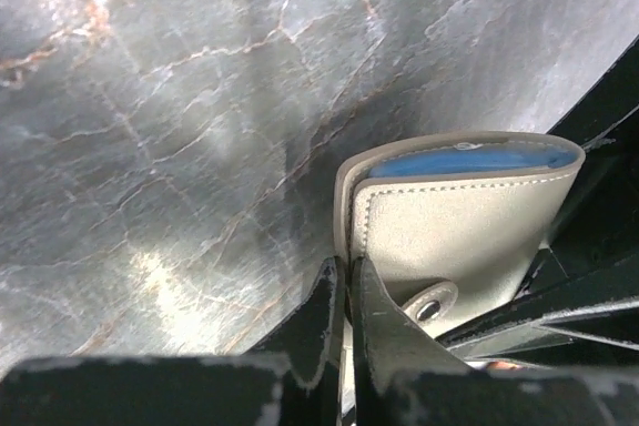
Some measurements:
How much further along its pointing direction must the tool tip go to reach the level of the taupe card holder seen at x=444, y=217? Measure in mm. 7
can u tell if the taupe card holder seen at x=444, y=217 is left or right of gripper right
